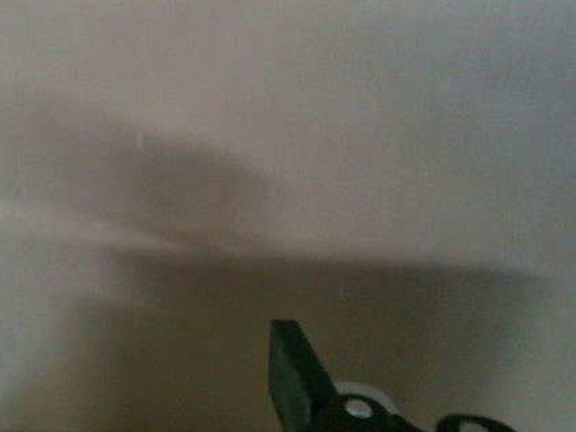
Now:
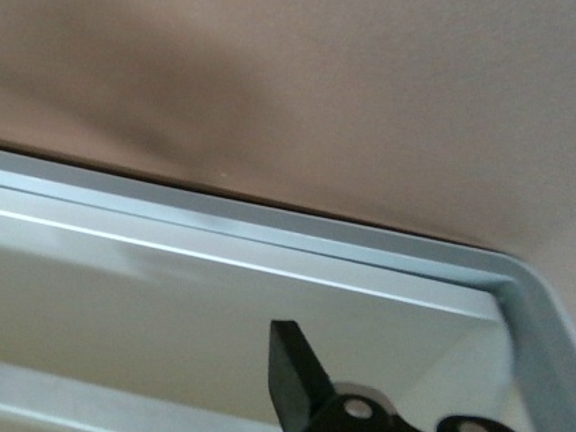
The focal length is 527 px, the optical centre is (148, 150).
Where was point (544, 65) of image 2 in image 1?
[508, 383]
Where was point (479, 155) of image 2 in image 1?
out of view
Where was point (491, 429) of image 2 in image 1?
on the gripper
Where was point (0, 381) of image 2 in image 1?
out of view
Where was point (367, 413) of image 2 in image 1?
on the gripper
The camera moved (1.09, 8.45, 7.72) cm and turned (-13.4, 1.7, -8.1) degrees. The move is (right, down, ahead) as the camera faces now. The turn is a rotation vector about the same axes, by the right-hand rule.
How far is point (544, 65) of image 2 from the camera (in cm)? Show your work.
In image 1: (508, 383)
Lens distortion: small
With the camera's turn undone = (508, 383) rotated by (13.4, -1.7, 8.1) degrees = (434, 286)
Shift in y = 286 − 65 = 221 px
Pixels from centre = 286 − 150 = 136 px
Depth = (focal length × move down − pixels from centre × move ahead) / shift = (527 × 8.45 − 136 × 7.72) / 221 = (4453.15 − 1049.92) / 221 = 3403.23 / 221 = 15.4 cm
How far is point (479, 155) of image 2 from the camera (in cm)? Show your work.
In image 1: out of view, so can't triangulate
Estimated depth ≈ 17.3 cm
